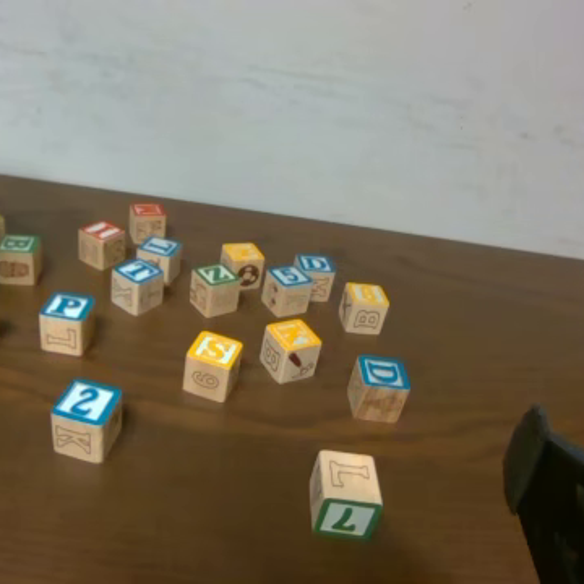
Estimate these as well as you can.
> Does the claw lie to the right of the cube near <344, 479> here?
Nope.
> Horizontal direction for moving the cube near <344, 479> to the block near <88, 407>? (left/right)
Left.
